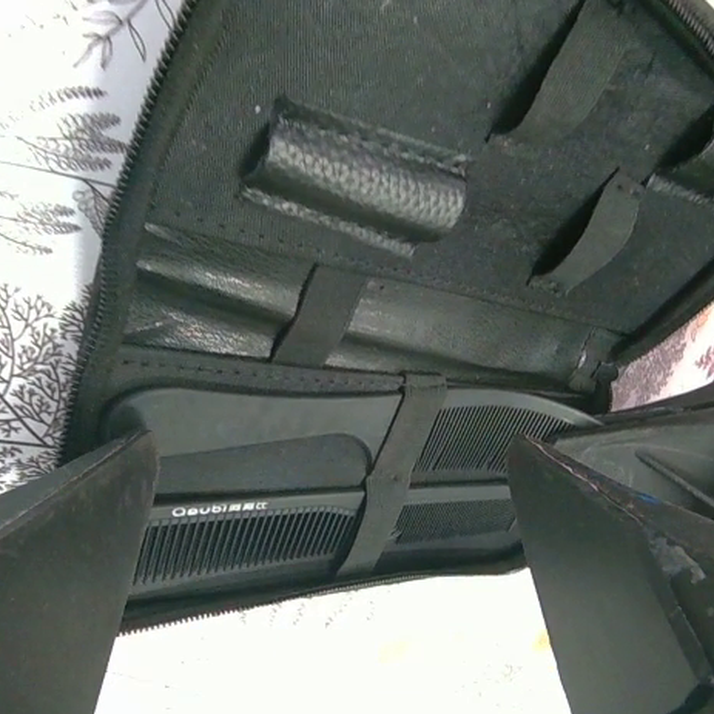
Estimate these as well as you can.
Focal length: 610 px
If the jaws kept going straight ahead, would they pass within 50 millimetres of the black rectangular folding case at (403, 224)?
yes
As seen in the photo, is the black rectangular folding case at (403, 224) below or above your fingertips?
above
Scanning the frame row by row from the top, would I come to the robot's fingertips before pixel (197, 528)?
yes
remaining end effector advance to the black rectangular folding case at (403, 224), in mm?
44 millimetres
